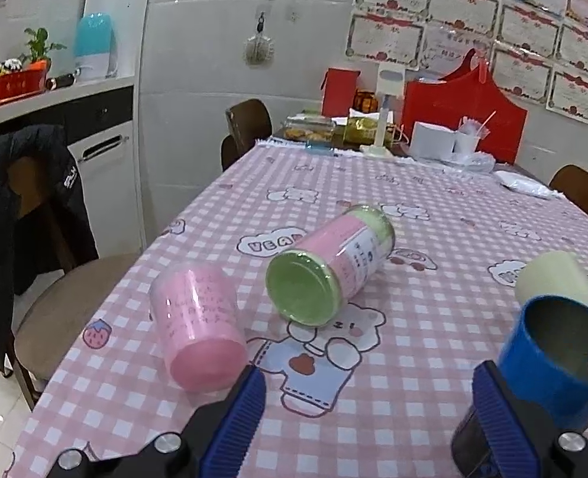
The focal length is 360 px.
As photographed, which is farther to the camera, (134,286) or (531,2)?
(531,2)

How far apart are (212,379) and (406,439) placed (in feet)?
0.434

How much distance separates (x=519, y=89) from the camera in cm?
114.8

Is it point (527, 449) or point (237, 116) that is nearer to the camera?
point (527, 449)

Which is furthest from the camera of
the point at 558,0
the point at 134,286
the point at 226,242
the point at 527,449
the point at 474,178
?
the point at 558,0

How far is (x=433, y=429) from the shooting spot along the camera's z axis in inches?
8.11

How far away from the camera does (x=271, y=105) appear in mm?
1340

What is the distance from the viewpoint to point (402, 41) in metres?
1.163

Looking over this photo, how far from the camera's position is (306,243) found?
28.7cm

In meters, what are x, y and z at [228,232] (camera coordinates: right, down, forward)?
(-0.081, -0.008, 0.446)

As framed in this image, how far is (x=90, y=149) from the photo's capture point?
1.159 metres

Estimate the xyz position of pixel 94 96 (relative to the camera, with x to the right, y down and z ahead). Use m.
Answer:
(-0.746, -0.519, 1.113)

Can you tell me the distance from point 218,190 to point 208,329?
0.362 metres

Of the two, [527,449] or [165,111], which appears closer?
[527,449]

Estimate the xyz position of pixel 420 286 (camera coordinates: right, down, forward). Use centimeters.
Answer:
(13.2, 4.9, 36.3)

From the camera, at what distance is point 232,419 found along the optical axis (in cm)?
8.8

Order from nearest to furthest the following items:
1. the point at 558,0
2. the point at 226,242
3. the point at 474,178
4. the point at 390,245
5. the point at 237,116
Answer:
the point at 390,245 → the point at 226,242 → the point at 474,178 → the point at 237,116 → the point at 558,0

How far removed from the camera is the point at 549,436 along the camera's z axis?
6.1 centimetres

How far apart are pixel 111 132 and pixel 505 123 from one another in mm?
1437

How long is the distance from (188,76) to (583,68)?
5.277ft

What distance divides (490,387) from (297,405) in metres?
0.162

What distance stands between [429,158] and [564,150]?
82.6cm

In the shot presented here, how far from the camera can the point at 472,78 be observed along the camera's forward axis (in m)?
0.992
